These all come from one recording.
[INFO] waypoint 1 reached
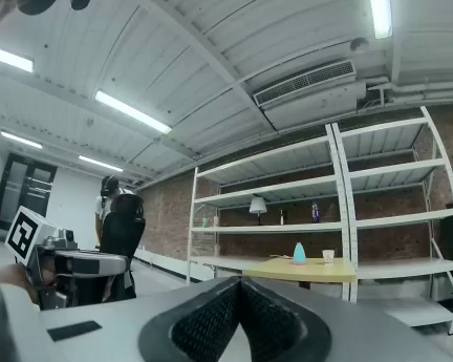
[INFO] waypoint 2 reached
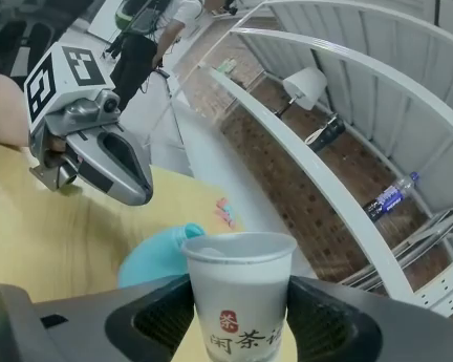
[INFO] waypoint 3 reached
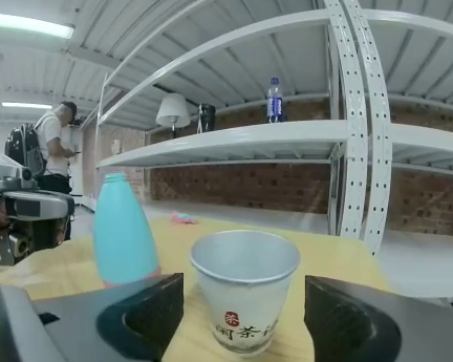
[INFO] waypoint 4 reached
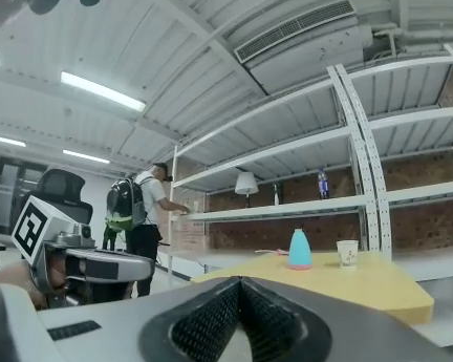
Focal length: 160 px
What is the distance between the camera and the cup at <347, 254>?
About 1.3ft.

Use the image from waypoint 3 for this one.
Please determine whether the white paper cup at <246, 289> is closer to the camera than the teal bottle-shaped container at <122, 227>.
Yep

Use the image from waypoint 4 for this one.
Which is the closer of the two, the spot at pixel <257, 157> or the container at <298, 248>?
The container at <298, 248> sits closer.

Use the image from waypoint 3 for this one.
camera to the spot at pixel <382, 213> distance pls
Its depth is about 0.9ft.

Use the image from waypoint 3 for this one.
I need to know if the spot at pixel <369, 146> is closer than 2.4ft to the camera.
Yep

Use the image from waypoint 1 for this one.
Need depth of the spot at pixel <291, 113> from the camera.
Estimated at 6.7ft.

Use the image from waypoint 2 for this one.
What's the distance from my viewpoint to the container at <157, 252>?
Maybe 0.4ft.

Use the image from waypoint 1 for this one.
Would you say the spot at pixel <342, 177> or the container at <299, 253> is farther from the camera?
The spot at pixel <342, 177> is further.

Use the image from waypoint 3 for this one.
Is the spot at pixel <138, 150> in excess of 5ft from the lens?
Nope

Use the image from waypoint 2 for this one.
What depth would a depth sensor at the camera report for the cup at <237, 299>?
The depth is 0.2ft.

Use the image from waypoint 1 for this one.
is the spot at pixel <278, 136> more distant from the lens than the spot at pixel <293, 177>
Yep

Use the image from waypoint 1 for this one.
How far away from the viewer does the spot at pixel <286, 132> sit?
Close to 7.8ft.

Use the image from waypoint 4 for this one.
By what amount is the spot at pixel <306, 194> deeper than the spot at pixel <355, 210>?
My estimate is 1.3ft.

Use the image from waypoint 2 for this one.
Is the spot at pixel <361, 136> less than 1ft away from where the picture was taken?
Nope

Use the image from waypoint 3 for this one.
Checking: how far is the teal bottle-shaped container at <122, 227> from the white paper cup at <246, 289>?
About 0.5ft apart.

